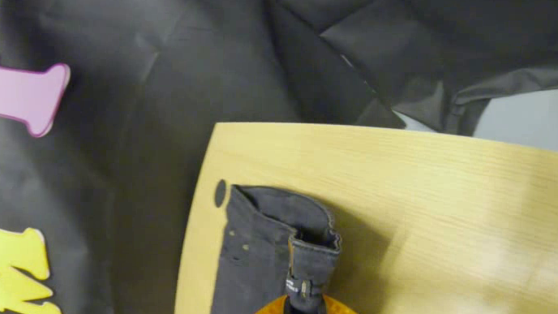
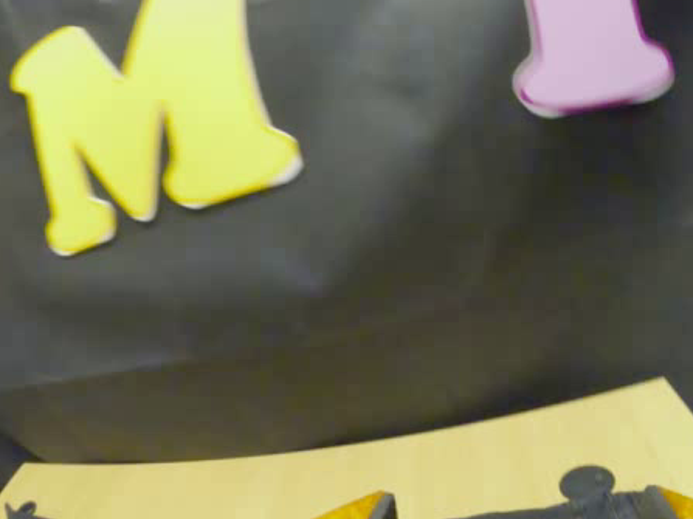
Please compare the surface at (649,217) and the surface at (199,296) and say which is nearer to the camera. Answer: The surface at (649,217).
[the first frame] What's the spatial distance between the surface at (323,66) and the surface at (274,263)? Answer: 64.1 centimeters.
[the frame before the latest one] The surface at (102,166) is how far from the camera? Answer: 45.8 centimeters.
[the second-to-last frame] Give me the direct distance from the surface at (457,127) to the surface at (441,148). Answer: 77.1 centimeters.
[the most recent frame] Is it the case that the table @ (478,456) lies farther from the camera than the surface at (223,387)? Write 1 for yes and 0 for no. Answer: 0
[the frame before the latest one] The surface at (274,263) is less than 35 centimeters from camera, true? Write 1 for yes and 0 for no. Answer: 1
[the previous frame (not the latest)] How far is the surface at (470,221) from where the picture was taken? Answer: 13.9 centimeters.
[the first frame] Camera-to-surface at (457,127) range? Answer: 75.6 centimeters.
